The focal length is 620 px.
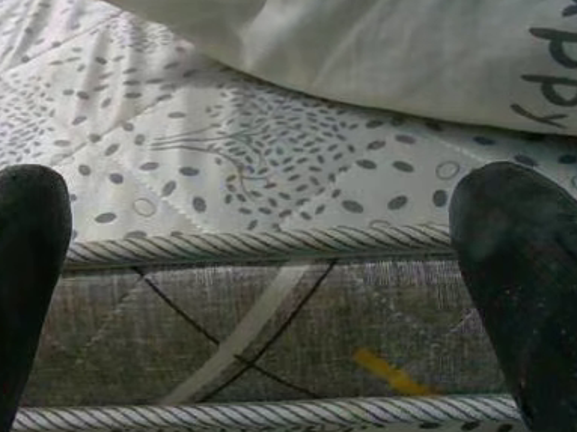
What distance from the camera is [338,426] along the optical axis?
0.268 meters

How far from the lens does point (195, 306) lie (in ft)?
0.769

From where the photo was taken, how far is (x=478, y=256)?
9.5 centimetres

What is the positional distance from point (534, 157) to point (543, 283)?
0.628ft

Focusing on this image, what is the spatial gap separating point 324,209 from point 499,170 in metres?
0.146

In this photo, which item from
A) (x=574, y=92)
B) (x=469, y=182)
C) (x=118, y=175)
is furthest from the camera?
(x=118, y=175)

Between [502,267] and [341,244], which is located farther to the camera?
[341,244]

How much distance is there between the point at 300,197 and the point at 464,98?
0.074 m

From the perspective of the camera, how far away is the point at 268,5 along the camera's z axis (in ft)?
0.839

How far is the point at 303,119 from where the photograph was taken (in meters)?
0.281

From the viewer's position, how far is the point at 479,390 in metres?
0.251

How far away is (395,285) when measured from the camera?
0.762 ft

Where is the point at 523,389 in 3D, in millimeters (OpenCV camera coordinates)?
(30, 22, 85)

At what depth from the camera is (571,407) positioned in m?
0.075

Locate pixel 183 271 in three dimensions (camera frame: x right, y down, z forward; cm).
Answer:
(-4.0, 2.1, 23.3)

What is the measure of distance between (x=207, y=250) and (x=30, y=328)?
0.485 ft

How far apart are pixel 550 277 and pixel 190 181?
196mm

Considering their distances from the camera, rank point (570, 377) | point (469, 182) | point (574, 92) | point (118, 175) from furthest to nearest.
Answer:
point (118, 175) > point (574, 92) > point (469, 182) > point (570, 377)

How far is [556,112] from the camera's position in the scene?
9.05 inches

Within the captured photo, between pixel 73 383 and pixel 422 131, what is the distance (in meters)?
0.180

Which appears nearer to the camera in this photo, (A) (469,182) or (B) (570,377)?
(B) (570,377)

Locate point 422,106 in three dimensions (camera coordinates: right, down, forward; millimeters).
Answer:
(55, -46, 258)

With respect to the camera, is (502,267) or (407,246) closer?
(502,267)
